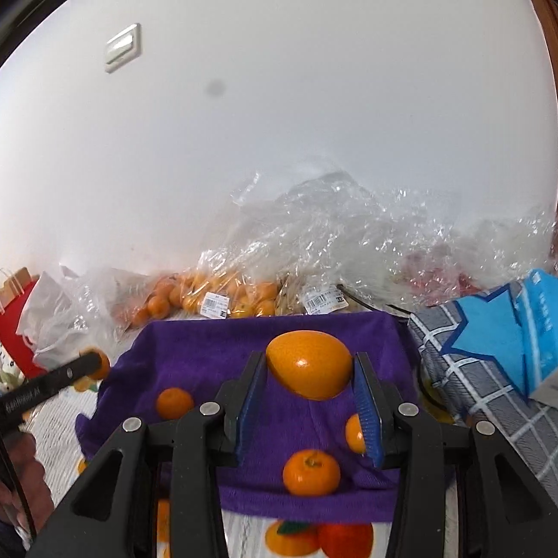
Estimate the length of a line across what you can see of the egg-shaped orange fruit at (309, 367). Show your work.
Real size: about 3.1 cm
Edges: (309, 330), (309, 399)
Apparent size = 399 - 330 = 69 px
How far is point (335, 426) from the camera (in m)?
0.220
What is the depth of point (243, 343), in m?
0.323
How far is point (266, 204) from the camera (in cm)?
39.1
